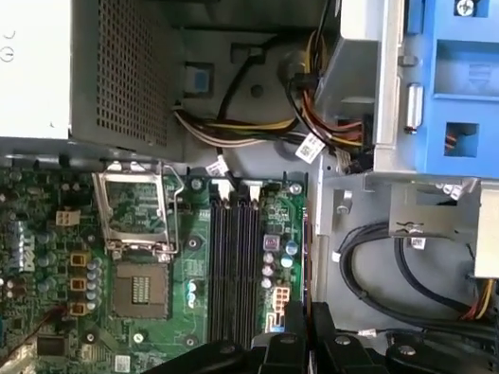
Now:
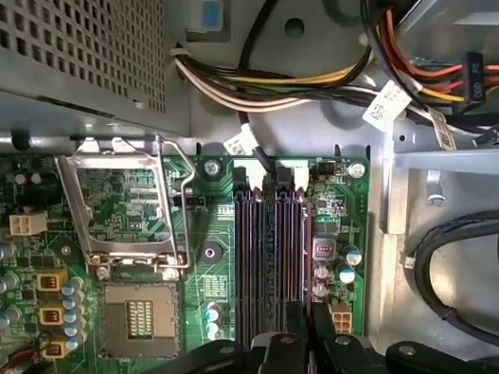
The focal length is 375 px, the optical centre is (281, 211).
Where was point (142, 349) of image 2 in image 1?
[140, 312]
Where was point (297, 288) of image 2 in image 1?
[252, 270]
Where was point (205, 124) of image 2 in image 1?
[194, 154]
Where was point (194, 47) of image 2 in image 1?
[188, 102]
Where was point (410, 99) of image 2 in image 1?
[324, 144]
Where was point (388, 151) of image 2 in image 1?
[320, 176]
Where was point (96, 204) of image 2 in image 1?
[114, 206]
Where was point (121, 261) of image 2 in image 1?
[130, 247]
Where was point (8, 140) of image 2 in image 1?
[57, 160]
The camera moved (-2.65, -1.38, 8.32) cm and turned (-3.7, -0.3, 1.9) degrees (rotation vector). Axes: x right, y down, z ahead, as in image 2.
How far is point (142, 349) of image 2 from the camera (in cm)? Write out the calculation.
Match in image 1: (140, 312)
Lens distortion: small
With the camera's turn undone = (140, 312) rotated by (3.7, 0.3, -1.9) degrees = (147, 291)
Disparity in y = 291 − 349 = -58 px
Pixels from centre = 291 − 211 = 80 px
Depth = (focal length × move down − pixels from centre × move ahead) / disparity = (375 × (-1.38) − 80 × 8.32) / (-58) = (-517.5 − 665.6) / (-58) = -1183.1 / (-58) = 20.4 cm
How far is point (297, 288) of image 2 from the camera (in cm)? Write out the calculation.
Match in image 1: (252, 270)
Lens distortion: small
With the camera's turn undone = (252, 270) rotated by (3.7, 0.3, -1.9) degrees = (256, 246)
Disparity in y = 246 − 288 = -42 px
Pixels from centre = 246 − 211 = 35 px
Depth = (focal length × move down − pixels from centre × move ahead) / disparity = (375 × (-1.38) − 35 × 8.32) / (-42) = (-517.5 − 291.2) / (-42) = -808.7 / (-42) = 19.3 cm
